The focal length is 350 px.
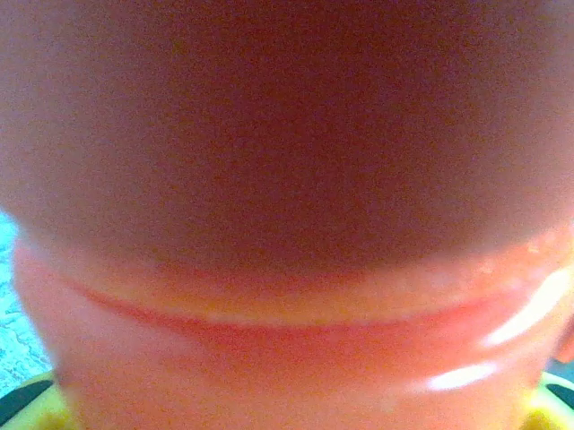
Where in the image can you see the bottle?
(287, 340)

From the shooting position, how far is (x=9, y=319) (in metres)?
0.407

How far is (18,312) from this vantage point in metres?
0.416
